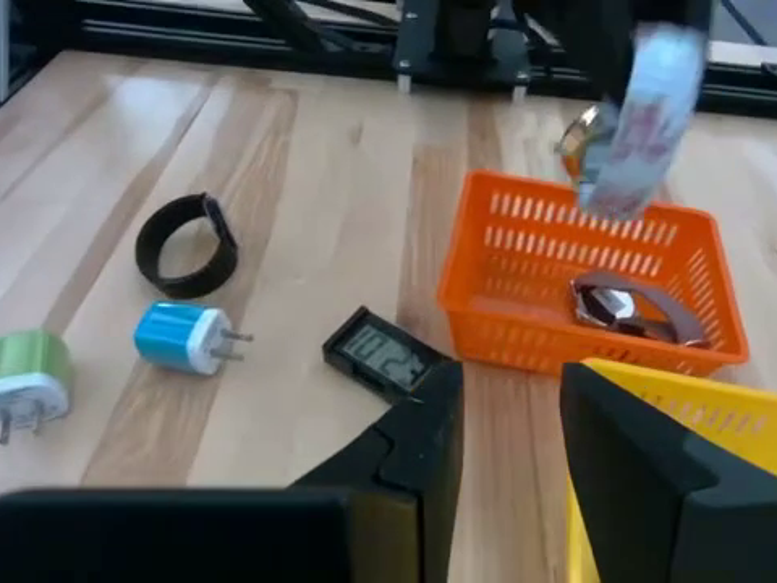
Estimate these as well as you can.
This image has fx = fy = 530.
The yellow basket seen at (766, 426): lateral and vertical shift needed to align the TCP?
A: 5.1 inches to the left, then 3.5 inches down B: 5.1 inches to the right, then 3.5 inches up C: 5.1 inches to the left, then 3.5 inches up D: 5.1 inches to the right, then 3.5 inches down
D
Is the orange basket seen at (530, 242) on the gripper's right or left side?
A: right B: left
A
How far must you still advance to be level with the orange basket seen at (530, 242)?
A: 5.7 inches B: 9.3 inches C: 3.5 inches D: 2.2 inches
B
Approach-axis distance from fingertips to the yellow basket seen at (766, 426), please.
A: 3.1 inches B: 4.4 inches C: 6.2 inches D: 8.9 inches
B
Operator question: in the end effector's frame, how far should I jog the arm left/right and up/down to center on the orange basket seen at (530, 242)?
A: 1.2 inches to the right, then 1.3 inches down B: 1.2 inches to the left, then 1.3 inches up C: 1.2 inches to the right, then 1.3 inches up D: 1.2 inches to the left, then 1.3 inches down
A
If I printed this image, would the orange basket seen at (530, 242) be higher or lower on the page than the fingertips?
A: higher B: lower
A
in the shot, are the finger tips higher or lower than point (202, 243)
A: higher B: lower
B
